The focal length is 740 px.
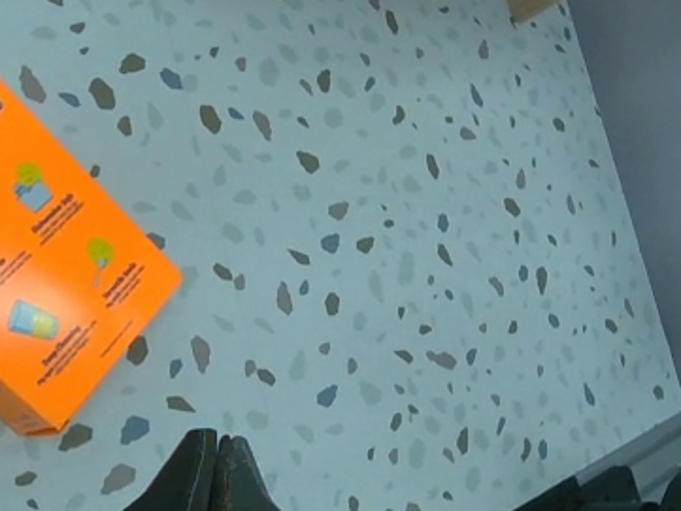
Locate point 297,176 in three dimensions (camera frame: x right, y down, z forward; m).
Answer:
(-0.030, -0.051, 0.490)

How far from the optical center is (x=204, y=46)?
46.7 centimetres

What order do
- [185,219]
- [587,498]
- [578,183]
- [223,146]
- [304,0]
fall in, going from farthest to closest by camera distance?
[578,183] → [587,498] → [304,0] → [223,146] → [185,219]

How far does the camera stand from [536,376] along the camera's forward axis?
2.008 feet

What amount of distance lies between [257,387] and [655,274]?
0.548 metres

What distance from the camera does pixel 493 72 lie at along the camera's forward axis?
2.246 ft

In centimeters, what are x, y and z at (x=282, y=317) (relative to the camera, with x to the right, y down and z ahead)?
(-3.7, 3.9, 45.1)

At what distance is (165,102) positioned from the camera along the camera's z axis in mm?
435

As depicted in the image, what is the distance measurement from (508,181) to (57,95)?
0.398m

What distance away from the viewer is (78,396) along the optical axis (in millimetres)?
306

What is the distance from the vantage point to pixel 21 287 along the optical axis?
0.993 ft

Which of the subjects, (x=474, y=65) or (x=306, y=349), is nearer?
(x=306, y=349)

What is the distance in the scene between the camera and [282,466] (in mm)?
421

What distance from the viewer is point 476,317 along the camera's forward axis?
57.8 centimetres

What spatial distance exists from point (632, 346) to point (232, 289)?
1.499 ft

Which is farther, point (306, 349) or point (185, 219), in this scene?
point (306, 349)

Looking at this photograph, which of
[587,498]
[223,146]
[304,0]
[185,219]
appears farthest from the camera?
[587,498]

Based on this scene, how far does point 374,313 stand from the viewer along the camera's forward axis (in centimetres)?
50.5

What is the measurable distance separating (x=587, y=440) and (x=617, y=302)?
15.5 cm

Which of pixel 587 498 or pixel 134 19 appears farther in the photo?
pixel 587 498

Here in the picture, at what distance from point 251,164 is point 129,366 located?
6.21 inches

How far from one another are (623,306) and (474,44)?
0.936 ft

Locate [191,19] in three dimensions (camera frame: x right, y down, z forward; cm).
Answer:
(-9.4, -14.7, 46.6)
